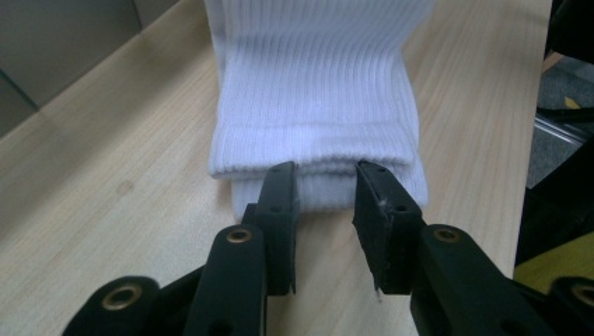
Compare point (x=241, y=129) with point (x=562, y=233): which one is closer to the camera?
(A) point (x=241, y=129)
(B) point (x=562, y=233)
A
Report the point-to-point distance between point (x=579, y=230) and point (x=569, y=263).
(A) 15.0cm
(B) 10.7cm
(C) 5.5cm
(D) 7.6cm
C
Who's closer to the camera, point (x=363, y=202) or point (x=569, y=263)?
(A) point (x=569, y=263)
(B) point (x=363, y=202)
B
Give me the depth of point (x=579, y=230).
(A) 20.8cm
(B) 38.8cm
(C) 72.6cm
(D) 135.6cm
A
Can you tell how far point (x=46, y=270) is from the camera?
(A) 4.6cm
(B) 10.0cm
B
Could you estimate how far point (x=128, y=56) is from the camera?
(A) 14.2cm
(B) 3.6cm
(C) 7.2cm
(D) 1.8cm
A
